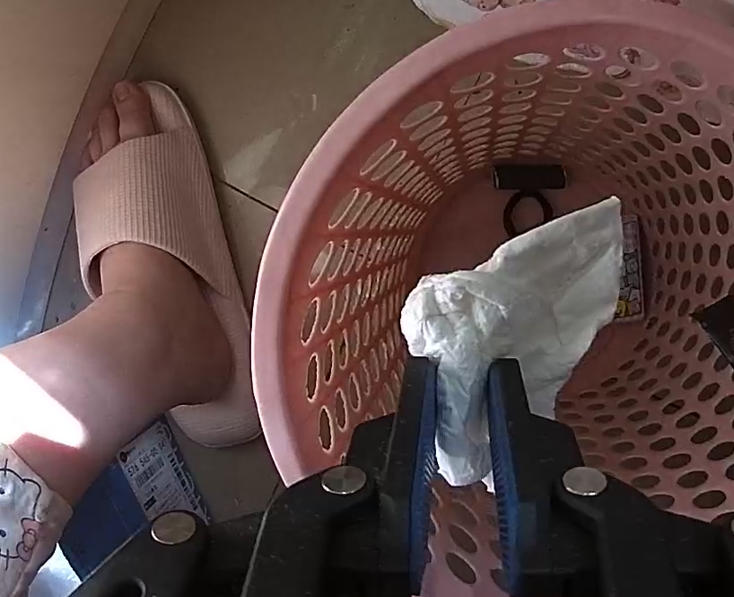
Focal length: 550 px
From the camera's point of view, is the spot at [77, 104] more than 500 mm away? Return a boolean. false
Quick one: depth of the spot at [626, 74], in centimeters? 19 cm
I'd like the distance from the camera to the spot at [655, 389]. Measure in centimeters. 31 cm
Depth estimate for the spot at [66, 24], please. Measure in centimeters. 28 cm
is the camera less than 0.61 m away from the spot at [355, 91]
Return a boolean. true
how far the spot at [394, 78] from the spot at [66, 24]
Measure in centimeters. 26 cm
